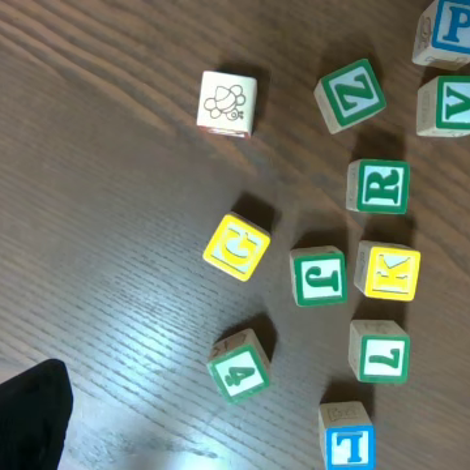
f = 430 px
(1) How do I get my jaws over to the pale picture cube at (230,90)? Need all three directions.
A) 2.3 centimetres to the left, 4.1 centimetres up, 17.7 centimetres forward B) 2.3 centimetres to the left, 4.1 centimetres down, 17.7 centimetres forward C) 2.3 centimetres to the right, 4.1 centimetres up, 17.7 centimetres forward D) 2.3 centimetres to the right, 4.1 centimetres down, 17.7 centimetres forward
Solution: A
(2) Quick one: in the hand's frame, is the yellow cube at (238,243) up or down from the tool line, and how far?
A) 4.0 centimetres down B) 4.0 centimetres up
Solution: A
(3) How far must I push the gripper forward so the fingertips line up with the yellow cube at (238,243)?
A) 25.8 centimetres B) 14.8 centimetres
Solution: B
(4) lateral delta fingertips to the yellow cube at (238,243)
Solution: 1.9 centimetres to the left
